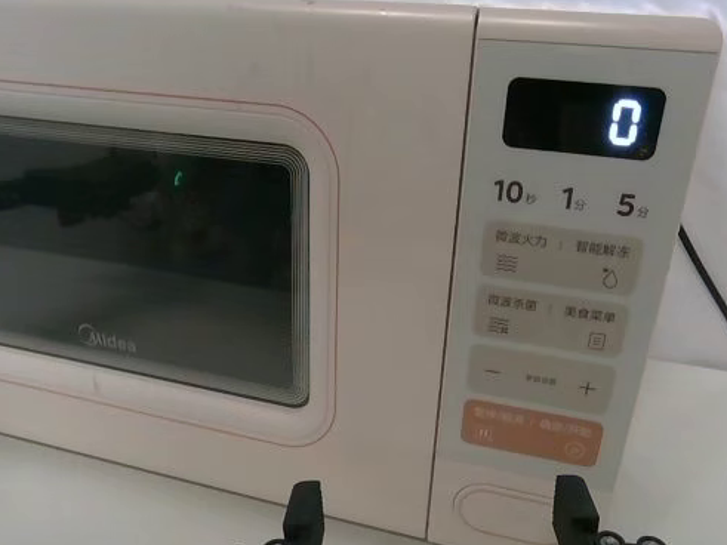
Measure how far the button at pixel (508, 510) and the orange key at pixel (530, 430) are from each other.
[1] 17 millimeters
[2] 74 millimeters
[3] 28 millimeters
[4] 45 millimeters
4
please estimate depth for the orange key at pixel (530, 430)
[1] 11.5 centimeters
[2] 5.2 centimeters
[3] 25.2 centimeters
3
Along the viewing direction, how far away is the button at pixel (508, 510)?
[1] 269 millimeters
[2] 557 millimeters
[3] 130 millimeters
1
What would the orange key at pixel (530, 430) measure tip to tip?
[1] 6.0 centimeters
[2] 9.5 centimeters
1
